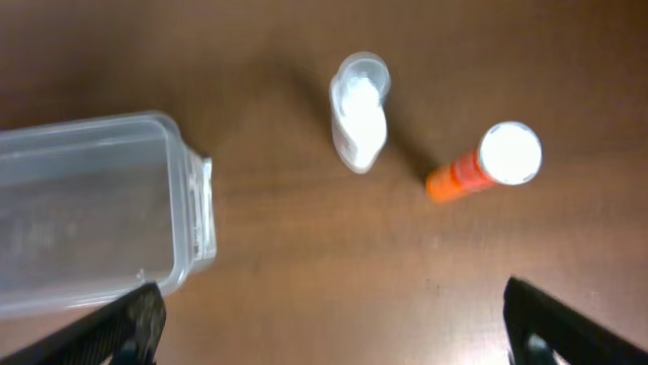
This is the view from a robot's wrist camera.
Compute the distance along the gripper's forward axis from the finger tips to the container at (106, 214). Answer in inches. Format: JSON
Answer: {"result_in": 8.6}
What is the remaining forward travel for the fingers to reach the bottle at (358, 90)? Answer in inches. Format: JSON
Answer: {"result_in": 5.4}
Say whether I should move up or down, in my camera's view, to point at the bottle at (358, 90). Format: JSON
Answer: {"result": "up"}
